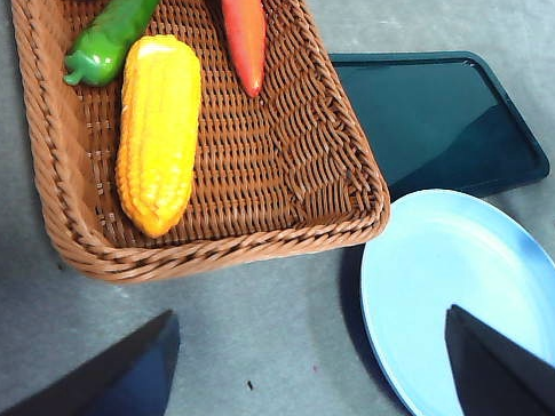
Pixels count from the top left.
Horizontal position check: is the wicker basket at (288,182) right or left of the green pepper in the image?
Options: right | left
right

Which way must the yellow ridged corn move to reach the wicker basket at (288,182), left or right?
Options: right | left
right

Is the yellow ridged corn narrow enough for the jaws at an opening of 8 cm?
Options: No | Yes
Yes

For reaching the yellow ridged corn, does the wicker basket at (288,182) go up or down in the picture?
Options: up | down
up

Using the green pepper as the anchor, which vertical direction in the image is the wicker basket at (288,182)? Answer up or down.
Options: down | up
down

